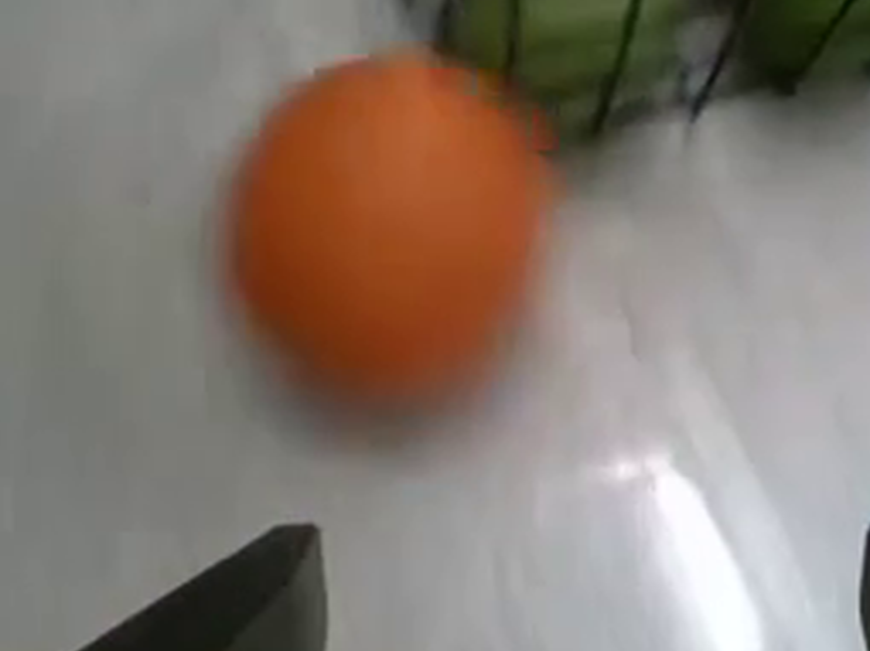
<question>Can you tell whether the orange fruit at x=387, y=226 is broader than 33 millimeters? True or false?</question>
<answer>true</answer>
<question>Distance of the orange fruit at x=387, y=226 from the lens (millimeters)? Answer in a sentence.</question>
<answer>The orange fruit at x=387, y=226 sits about 214 millimeters away.</answer>
